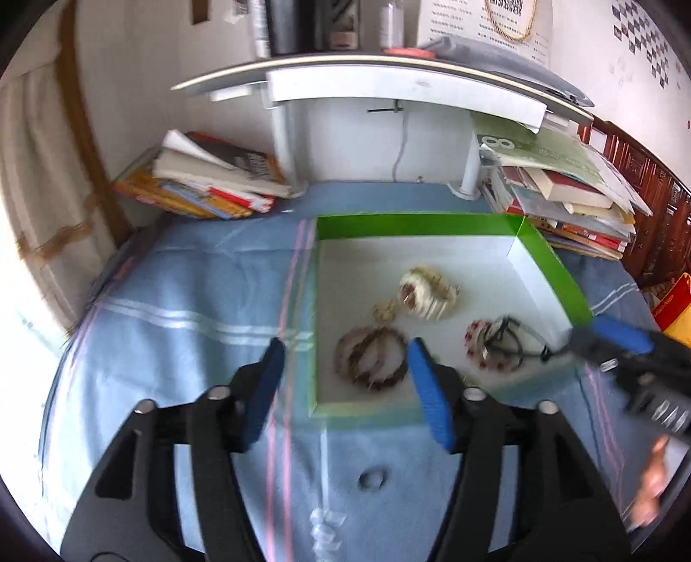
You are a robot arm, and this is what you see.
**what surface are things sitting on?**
They're on a surface covered with a blue striped cloth.

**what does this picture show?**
A gripper's two jaws reach toward an open box holding bracelets and hair ties, on a cloth-covered surface with stacks of books behind it.

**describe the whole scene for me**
A green-rimmed box with a white inside sits on a blue striped cloth and holds bracelets, hair ties and a cream-coloured bundled item. Stacks of books and papers are on both sides at the back, with a raised shelf between them. Black gripper jaws with blue pads are in front, and a small dark ring lies on the cloth between them.

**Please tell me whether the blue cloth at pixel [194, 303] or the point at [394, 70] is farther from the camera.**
the blue cloth at pixel [194, 303]

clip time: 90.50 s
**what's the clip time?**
90.50 s

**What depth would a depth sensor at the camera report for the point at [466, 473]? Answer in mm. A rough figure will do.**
~43 mm

